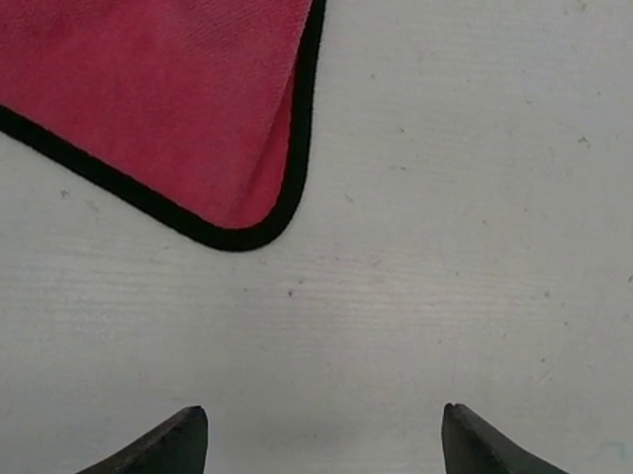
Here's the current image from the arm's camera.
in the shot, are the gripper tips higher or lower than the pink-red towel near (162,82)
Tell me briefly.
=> The gripper tips are lower in the shot.
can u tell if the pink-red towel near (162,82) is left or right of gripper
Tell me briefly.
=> The pink-red towel near (162,82) is positioned to the gripper's left.
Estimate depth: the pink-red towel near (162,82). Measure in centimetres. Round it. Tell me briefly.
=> Relative to the camera, the pink-red towel near (162,82) sits at a depth of 24 centimetres.
